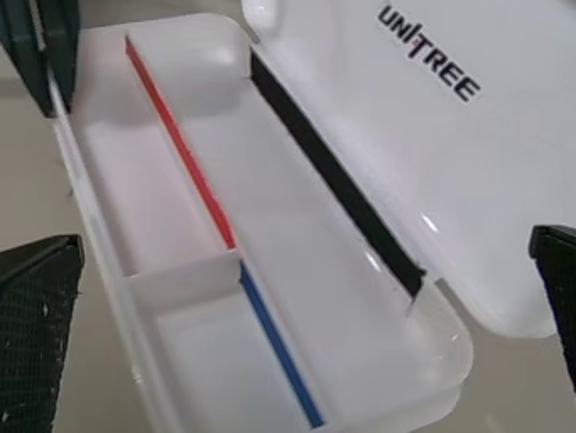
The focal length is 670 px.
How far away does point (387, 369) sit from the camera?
24.0cm

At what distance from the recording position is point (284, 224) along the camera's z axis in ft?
0.89

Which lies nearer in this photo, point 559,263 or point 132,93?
point 559,263

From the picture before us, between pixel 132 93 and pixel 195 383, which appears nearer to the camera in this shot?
pixel 195 383

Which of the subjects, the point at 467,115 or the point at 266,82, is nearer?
the point at 467,115

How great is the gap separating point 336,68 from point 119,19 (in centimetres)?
12.5

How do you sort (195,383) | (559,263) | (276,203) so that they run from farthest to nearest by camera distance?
(276,203) > (195,383) > (559,263)

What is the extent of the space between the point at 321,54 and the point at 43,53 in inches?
4.72

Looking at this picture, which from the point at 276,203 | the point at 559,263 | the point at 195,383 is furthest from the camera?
the point at 276,203

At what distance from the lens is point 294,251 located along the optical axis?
26.5cm

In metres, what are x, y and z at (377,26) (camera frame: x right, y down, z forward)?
(0.036, -0.077, 0.268)

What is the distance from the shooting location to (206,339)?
0.776 feet

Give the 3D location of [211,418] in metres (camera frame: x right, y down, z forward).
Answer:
(-0.025, 0.065, 0.217)

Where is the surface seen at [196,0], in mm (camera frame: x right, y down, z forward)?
(-51, -121, 368)

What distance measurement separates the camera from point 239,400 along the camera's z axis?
0.734ft

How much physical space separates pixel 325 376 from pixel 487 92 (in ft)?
0.37

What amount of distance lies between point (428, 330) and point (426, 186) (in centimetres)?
5.3

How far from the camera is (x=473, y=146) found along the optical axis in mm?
235

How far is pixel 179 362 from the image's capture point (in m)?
0.23

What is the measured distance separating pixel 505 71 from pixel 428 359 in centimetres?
10.4

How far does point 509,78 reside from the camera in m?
0.22

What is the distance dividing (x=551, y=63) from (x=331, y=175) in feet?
0.32

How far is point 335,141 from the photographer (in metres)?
0.28
